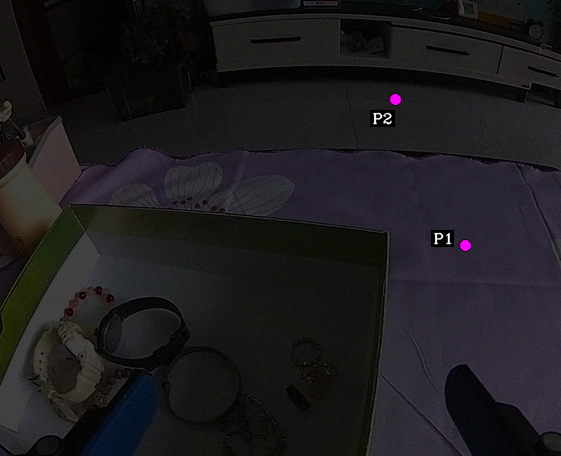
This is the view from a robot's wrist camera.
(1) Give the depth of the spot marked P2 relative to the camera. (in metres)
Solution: 1.497 m
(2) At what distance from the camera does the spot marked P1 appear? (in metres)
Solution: 0.298 m
